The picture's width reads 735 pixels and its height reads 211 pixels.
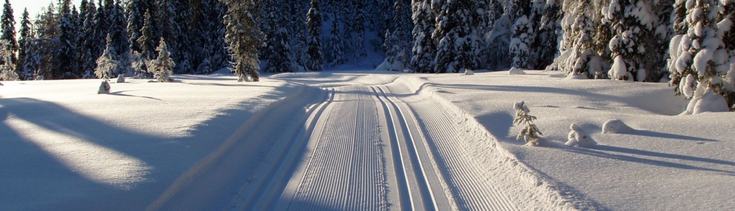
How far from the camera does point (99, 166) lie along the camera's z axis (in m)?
5.71

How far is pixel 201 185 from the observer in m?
5.70

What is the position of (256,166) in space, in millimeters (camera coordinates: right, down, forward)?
(-1602, 873, 6742)

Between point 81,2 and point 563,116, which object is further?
point 81,2

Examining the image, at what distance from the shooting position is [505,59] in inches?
1580

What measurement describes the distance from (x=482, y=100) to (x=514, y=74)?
561 inches

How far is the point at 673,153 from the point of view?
6.53 m

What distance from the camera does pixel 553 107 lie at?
11742 millimetres

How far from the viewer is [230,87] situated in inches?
843

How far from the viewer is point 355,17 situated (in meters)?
71.5

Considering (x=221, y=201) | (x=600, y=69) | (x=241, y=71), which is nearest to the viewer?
(x=221, y=201)

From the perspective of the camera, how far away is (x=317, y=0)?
5906 centimetres

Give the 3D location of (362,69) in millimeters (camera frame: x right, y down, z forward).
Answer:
(-716, -5010, 65000)

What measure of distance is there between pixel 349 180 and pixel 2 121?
26.8ft

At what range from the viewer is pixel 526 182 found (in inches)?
219

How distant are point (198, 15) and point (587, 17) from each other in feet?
153

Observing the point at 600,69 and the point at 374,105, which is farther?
the point at 600,69

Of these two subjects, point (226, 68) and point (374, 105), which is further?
point (226, 68)

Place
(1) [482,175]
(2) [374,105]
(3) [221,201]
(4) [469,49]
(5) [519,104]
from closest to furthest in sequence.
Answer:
(3) [221,201] < (1) [482,175] < (5) [519,104] < (2) [374,105] < (4) [469,49]

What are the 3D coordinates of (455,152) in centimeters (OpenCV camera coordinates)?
(141, 76, 750)

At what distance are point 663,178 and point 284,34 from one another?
162 ft

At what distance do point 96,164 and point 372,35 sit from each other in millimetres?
73754

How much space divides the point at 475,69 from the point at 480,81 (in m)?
15.2
